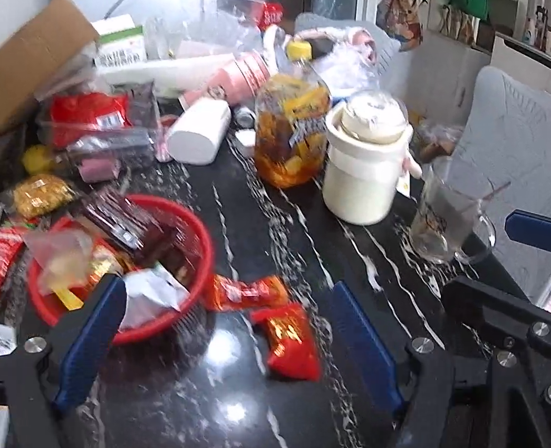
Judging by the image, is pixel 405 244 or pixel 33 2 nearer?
pixel 405 244

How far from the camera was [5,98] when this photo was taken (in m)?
0.293

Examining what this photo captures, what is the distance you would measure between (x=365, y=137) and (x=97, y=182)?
38.2cm

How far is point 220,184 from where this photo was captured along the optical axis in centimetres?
45.7

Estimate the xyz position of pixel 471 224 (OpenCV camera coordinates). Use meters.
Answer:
(0.224, 0.005, 0.320)

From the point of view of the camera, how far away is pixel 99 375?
9.13 inches

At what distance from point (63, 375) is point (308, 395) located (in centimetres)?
22.9

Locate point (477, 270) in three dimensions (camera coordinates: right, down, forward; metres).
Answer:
(0.271, 0.068, 0.369)

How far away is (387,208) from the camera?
40.6 centimetres

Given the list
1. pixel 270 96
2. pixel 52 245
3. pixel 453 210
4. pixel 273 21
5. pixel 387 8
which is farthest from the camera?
pixel 387 8

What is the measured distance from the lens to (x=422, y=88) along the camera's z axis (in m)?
2.044

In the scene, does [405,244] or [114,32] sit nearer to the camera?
[405,244]

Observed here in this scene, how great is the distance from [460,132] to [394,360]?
6.630ft

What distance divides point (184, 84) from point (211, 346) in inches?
19.77

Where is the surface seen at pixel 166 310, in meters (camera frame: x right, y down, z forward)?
(-0.081, 0.067, 0.231)

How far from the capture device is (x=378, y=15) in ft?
5.478

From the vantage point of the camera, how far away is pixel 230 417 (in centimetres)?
22.8

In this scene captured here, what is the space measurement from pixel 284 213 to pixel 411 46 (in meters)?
1.944

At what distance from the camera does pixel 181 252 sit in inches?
12.23

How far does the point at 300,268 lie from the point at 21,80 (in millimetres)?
432

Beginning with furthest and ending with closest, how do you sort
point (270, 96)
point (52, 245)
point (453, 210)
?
point (270, 96), point (453, 210), point (52, 245)

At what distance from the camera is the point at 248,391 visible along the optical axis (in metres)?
0.247

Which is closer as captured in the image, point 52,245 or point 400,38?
point 52,245
